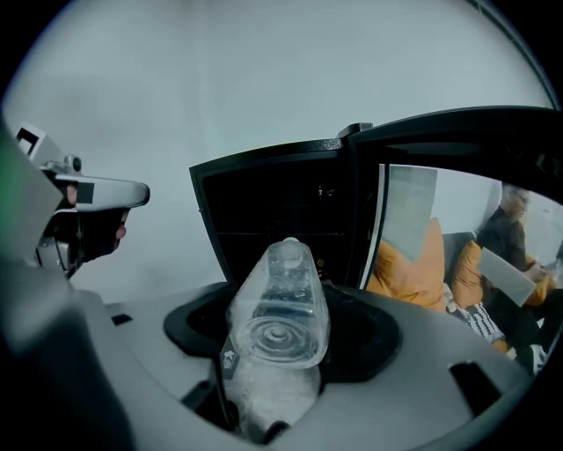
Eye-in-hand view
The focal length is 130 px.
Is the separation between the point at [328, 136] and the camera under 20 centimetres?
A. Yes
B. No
B

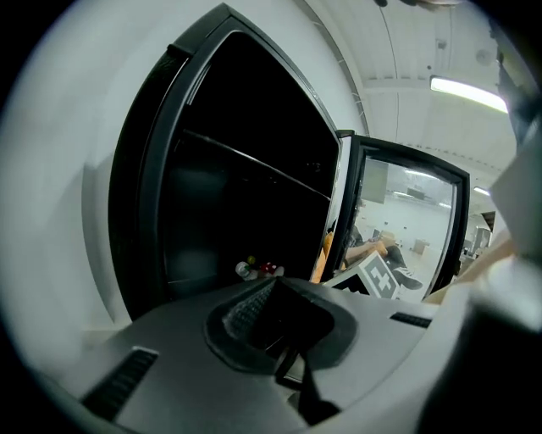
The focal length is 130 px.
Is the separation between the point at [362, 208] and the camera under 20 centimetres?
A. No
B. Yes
A

